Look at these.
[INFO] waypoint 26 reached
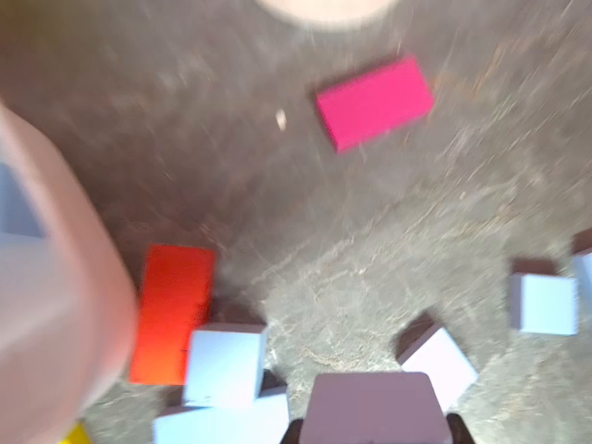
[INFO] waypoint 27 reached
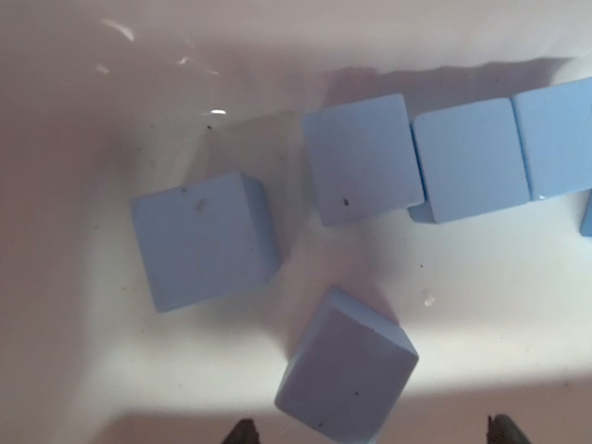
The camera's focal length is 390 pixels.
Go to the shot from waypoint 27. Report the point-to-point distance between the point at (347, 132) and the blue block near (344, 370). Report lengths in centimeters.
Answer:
I'd say 6.1 centimeters.
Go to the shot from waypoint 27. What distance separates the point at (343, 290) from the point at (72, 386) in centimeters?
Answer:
I'd say 8.4 centimeters.
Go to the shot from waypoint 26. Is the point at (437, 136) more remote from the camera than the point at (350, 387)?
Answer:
yes
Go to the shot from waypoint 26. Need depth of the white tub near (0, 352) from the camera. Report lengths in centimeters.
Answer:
21.8 centimeters or so.
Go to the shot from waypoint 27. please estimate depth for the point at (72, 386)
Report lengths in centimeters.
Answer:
13.2 centimeters from the camera.
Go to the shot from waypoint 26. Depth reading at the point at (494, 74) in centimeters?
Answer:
The camera is 22.1 centimeters from the point at (494, 74).
